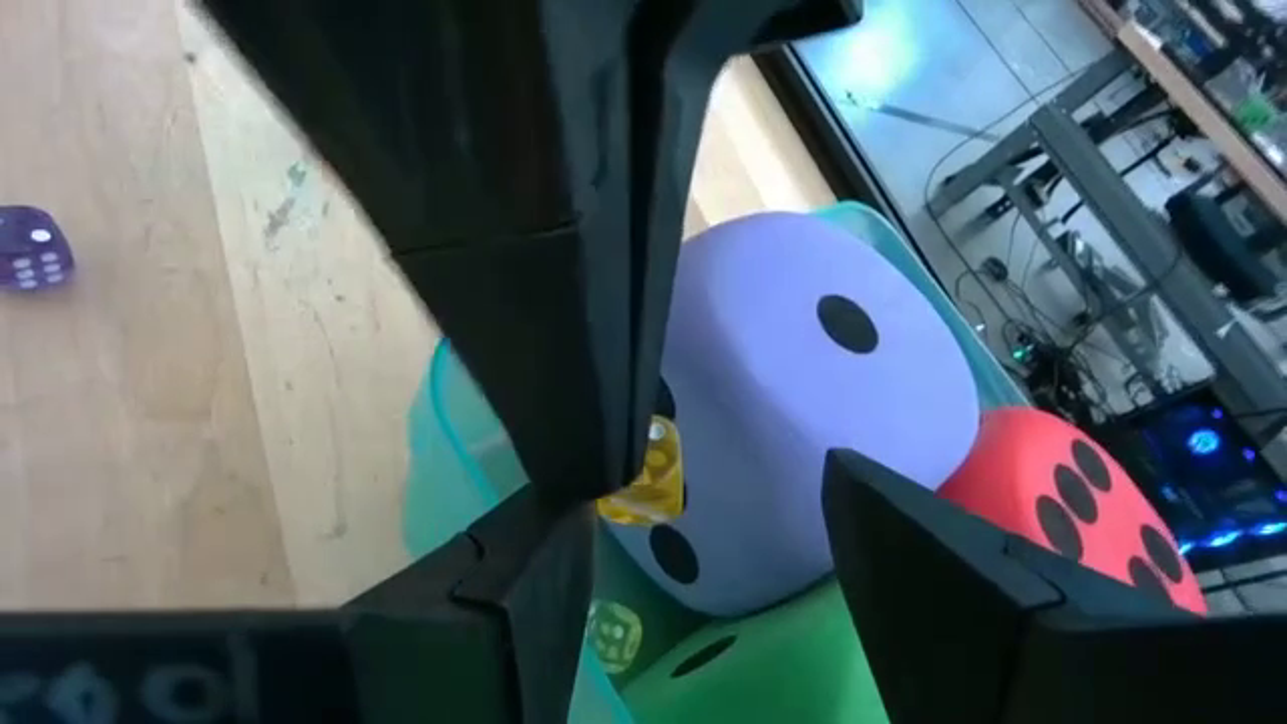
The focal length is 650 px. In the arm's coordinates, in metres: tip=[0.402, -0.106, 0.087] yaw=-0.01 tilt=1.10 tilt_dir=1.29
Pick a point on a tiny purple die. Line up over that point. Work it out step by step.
Tiny purple die: pixel (37, 262)
Spot straight below the gripper: (683, 495)
Gap right in the image ≈ -0.133 m
Gap up in the image ≈ 0.058 m
Image right, in the arm's axes = (cos(yaw), sin(yaw)) = (cos(-0.01), sin(-0.01)) = (1.000, -0.010)
Image up, in the arm's axes = (-sin(yaw), cos(yaw)) = (0.010, 1.000)
Move = gap right × image right + gap up × image up = -0.133 × (1.000, -0.010) + 0.058 × (0.010, 1.000) = (-0.132, 0.059) m
Goal = tip + move = (0.402, -0.106) + (-0.132, 0.059) = (0.270, -0.047) m
Length of the move = √((-0.132)² + 0.059²) = 0.145 m
Lined up before moving (within 0.02 m)? 0.145 ≥ 0.02, so no
